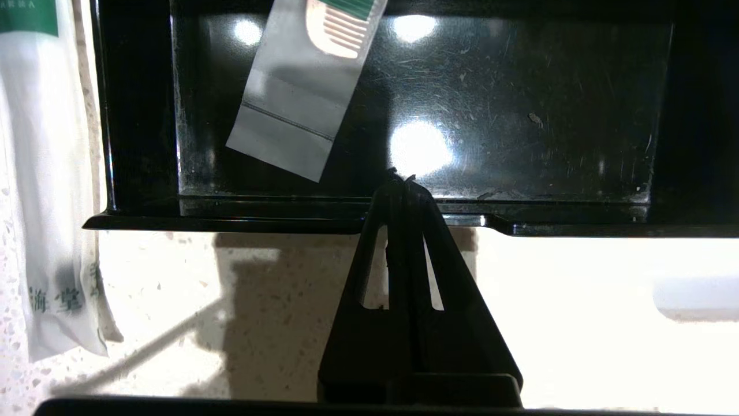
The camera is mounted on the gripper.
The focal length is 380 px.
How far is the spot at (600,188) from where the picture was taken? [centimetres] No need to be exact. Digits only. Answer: 16
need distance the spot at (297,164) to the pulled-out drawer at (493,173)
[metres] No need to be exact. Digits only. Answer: 0.08
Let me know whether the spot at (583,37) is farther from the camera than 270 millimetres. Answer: no
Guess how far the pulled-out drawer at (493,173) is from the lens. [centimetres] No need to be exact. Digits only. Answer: 16
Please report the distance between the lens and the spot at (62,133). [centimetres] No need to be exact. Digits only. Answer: 15
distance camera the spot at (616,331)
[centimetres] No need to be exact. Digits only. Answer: 17
